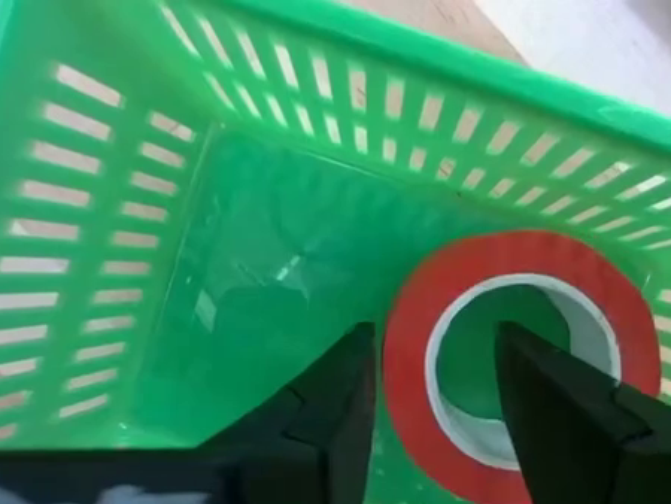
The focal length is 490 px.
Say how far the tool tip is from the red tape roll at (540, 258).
0.029 m
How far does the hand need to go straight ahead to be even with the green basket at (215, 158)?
0.037 m
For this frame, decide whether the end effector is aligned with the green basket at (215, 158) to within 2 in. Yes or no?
No
